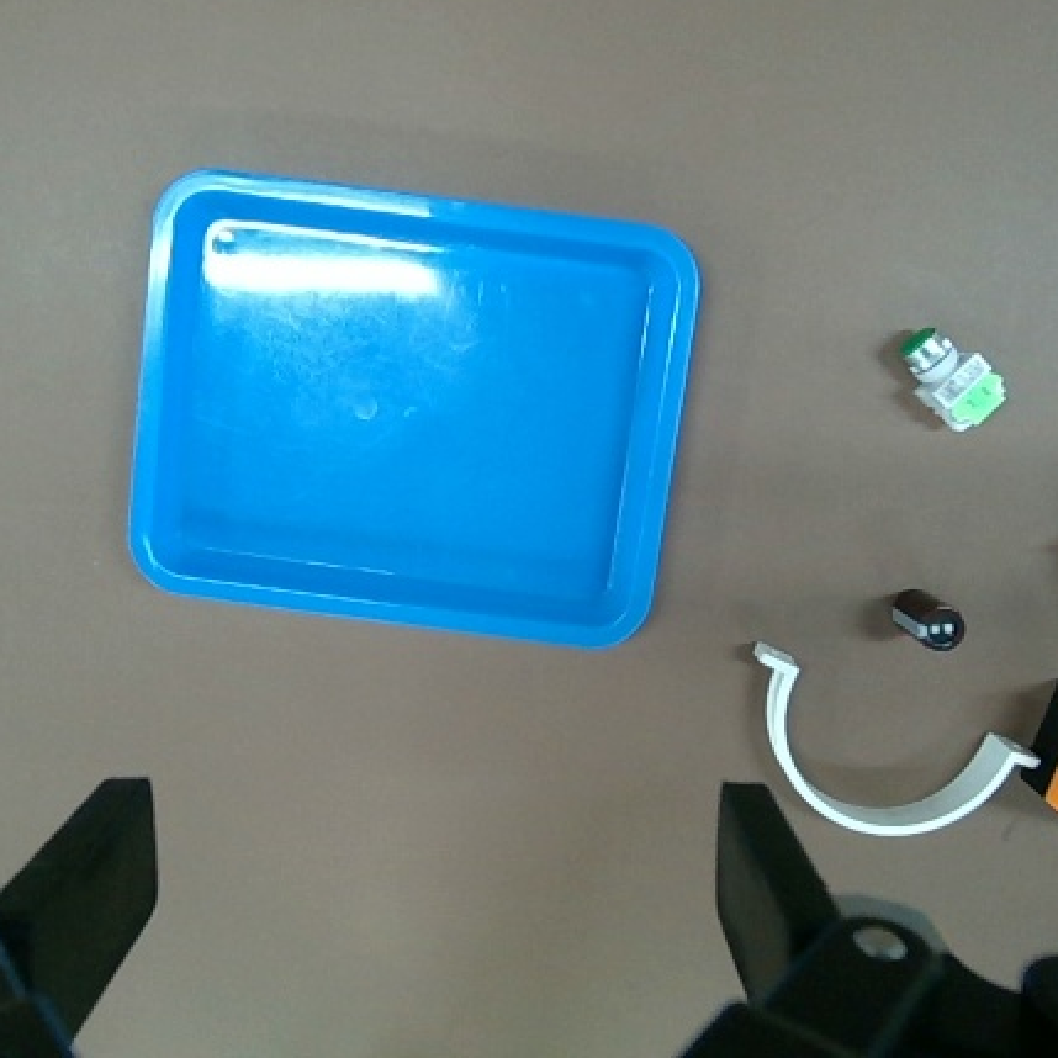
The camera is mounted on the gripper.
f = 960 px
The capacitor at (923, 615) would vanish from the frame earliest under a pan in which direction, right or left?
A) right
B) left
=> B) left
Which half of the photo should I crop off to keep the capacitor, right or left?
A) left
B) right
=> A) left
